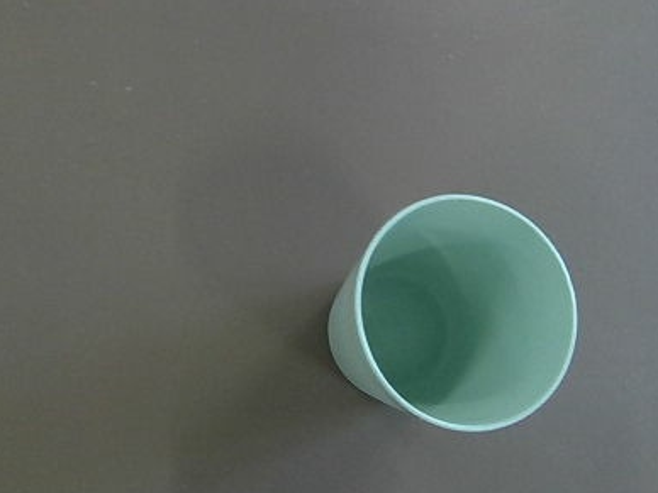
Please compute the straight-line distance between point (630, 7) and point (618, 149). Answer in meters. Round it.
0.07
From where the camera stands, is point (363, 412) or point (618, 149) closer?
point (363, 412)
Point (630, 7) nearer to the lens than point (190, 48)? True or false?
False.
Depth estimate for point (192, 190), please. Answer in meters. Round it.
0.32
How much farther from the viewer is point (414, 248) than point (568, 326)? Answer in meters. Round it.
0.05
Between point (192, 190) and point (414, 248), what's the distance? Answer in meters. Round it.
0.09
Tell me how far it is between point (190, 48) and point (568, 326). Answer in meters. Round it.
0.19
